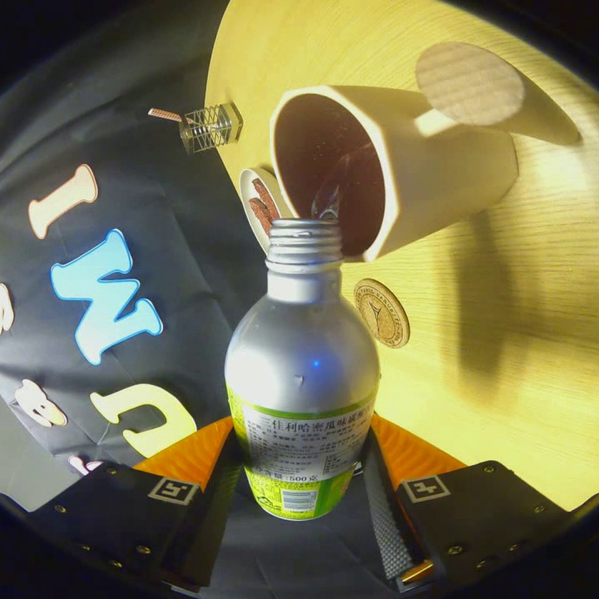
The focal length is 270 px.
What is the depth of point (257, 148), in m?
0.405
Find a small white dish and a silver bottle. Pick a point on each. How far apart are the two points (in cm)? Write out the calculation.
Small white dish: at (259, 205), depth ≈ 44.3 cm
Silver bottle: at (301, 358), depth ≈ 8.7 cm
Offset in the image plane ≈ 24.0 cm
Depth offset = 44.3 - 8.7 = 35.6 cm
Straight-line distance = sqrt(offset in the image plane^2 + depth offset^2) = sqrt(24.0^2 + 35.6^2) = 42.9 cm
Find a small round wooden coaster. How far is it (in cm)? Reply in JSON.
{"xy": [382, 313], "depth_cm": 35.9}
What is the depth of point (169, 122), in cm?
59.3
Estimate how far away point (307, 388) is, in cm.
8.6
